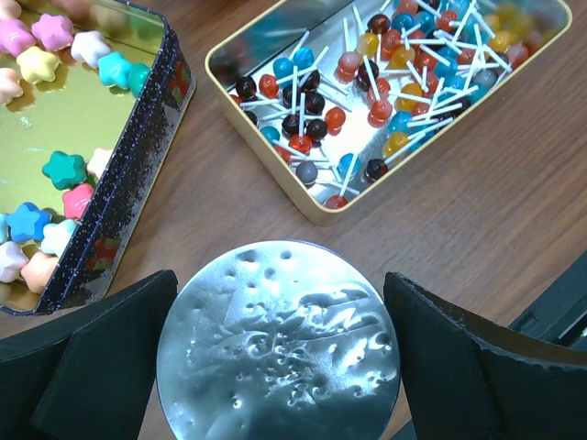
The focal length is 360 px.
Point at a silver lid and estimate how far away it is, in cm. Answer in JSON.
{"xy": [278, 344], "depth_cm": 13.1}
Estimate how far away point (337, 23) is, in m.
0.25
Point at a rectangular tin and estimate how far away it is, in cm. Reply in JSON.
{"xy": [268, 38], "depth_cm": 22.0}
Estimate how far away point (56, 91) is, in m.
0.23
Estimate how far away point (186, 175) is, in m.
0.23
